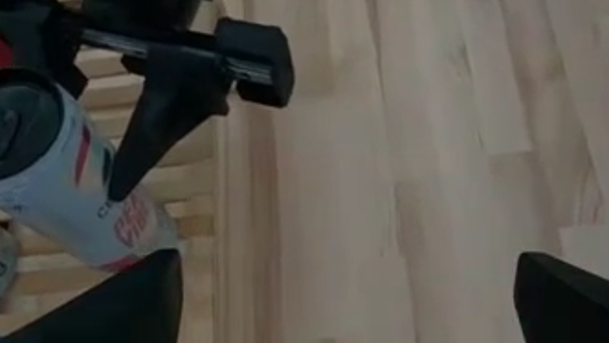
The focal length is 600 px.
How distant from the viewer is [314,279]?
20.73 inches

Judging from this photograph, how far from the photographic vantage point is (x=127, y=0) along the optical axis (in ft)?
0.951

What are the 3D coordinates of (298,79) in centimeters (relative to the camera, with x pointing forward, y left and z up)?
(61.6, 0.6, 9.4)

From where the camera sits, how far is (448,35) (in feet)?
2.030

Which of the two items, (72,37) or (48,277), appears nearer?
(72,37)

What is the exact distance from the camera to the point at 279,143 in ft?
1.926

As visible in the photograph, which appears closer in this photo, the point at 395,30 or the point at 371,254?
the point at 371,254

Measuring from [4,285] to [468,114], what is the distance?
0.424m

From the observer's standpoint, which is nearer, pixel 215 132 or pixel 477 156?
pixel 215 132

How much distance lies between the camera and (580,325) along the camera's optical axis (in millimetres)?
87

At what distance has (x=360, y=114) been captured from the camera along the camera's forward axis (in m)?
0.591

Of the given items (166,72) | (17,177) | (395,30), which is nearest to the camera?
(17,177)

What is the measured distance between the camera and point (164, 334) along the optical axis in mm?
92

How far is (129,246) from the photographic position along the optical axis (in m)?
0.319

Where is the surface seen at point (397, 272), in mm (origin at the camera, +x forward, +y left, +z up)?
(521, -82, -89)

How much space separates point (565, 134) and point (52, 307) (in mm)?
463

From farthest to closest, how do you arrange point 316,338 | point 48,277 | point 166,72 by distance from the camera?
point 316,338 > point 48,277 > point 166,72

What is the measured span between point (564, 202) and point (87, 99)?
41.1 cm

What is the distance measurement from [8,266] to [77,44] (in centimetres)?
14.9

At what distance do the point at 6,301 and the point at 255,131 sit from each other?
11.46 inches

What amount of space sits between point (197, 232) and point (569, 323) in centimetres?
30.5

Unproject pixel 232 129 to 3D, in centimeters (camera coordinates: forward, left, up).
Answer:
(60.0, 7.3, 4.2)

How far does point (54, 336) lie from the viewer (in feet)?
0.227
